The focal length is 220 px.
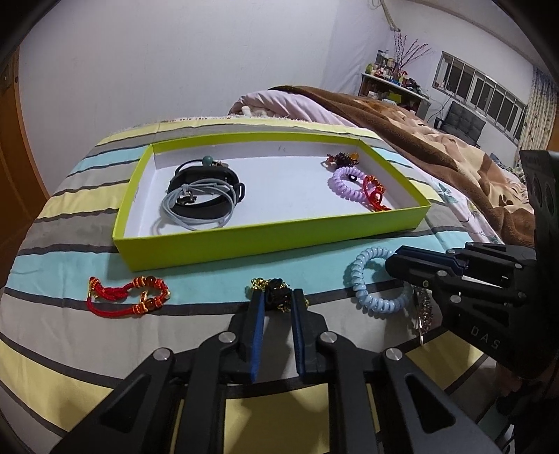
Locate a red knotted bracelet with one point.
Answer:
(374, 191)

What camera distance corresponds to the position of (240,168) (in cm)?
22.6

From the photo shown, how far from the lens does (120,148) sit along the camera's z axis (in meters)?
0.250

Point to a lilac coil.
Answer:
(349, 183)

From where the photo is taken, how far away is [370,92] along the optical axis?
175.6 centimetres

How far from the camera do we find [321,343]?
0.072 m

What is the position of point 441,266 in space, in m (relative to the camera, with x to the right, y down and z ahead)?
(0.111, 0.018, 0.112)

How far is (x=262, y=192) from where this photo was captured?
0.663 feet

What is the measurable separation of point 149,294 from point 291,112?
22.96 inches

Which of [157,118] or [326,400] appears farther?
[157,118]

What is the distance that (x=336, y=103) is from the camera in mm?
549

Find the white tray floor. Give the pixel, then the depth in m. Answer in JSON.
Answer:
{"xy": [280, 188], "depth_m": 0.210}

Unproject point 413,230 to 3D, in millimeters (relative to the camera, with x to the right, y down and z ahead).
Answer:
(149, -11, 200)

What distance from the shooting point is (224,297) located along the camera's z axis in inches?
5.10

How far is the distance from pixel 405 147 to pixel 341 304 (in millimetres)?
636

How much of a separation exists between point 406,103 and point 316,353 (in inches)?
101.90

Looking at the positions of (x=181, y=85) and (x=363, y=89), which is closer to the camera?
(x=181, y=85)

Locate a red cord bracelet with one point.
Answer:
[128,295]

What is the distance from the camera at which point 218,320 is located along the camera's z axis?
4.69 inches

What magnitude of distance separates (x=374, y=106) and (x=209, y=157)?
35.64 inches

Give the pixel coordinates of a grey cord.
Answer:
(201, 198)

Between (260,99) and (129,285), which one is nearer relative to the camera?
(129,285)
